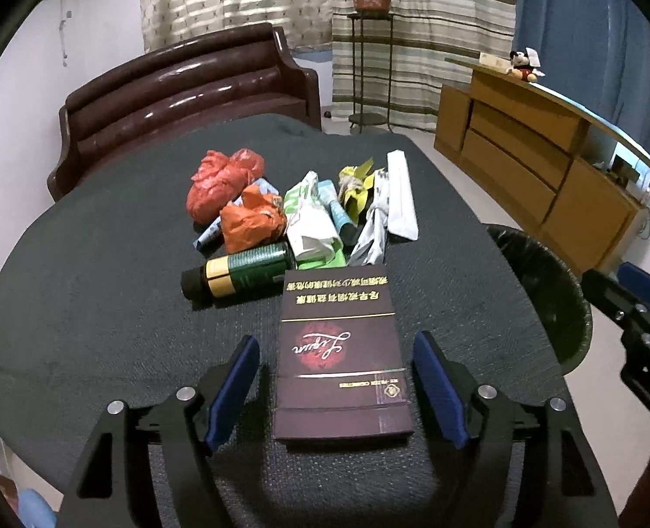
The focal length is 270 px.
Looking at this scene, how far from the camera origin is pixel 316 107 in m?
1.476

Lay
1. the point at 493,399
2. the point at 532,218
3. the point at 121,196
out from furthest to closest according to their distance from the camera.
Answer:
the point at 532,218
the point at 121,196
the point at 493,399

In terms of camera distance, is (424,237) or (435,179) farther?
(435,179)

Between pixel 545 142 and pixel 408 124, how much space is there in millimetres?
1224

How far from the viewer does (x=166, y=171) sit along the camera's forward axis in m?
0.295

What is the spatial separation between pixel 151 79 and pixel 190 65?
0.299 metres

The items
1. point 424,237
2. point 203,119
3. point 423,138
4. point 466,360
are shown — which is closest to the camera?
point 466,360

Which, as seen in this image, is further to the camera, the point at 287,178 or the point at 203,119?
the point at 203,119

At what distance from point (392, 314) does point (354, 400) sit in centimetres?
3.7

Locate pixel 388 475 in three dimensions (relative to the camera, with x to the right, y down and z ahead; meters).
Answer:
(0.023, 0.081, 0.076)

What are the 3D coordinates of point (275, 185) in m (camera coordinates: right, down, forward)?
(-0.044, -0.070, 0.231)

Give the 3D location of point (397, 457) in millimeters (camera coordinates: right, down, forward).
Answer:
(27, 75, 82)

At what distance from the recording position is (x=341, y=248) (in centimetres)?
14.9

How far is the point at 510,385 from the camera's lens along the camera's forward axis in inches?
3.74

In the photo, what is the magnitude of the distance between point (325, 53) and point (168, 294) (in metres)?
2.237

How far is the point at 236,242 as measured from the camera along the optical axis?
0.480 feet

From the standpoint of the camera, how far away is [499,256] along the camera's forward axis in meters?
0.153

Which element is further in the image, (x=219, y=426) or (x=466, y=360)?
(x=466, y=360)

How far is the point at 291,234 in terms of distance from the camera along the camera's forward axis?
0.477 feet

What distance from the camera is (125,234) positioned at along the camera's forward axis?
8.03 inches

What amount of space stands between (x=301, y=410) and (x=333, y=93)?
224.3 cm

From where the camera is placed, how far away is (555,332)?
0.253m

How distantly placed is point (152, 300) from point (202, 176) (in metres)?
0.095
